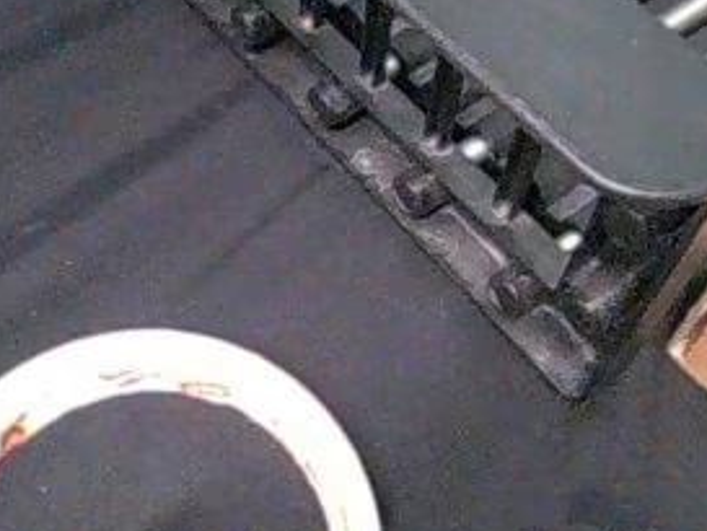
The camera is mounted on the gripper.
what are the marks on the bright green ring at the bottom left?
the ring is white, not green, and it has some small reddish-brown marks on it.
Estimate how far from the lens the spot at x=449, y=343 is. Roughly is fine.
23 centimeters or so.
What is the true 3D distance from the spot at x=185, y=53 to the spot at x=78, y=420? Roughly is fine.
It comes to 11 centimeters.
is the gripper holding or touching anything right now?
nothing that i can see
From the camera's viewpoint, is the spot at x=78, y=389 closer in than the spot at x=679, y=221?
no
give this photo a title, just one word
hardware
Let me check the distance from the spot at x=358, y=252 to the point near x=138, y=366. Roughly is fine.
About 6 centimeters apart.
